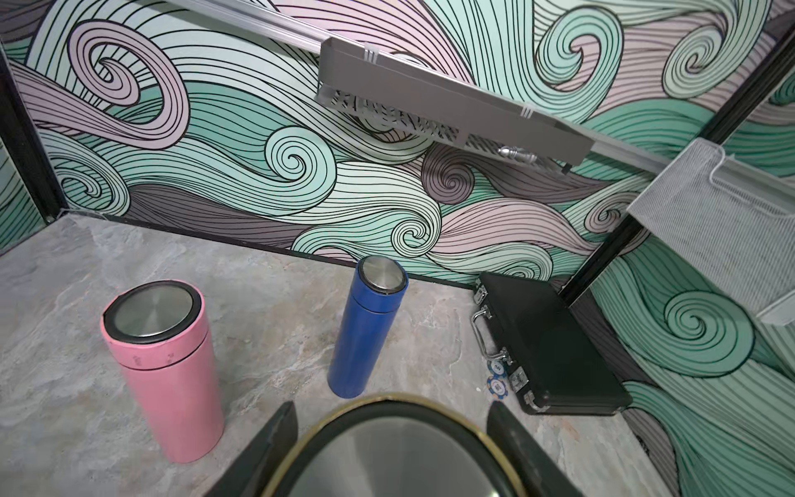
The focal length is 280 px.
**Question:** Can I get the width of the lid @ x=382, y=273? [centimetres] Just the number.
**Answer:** 5.7

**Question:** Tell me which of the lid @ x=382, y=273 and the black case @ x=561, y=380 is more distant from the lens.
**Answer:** black case

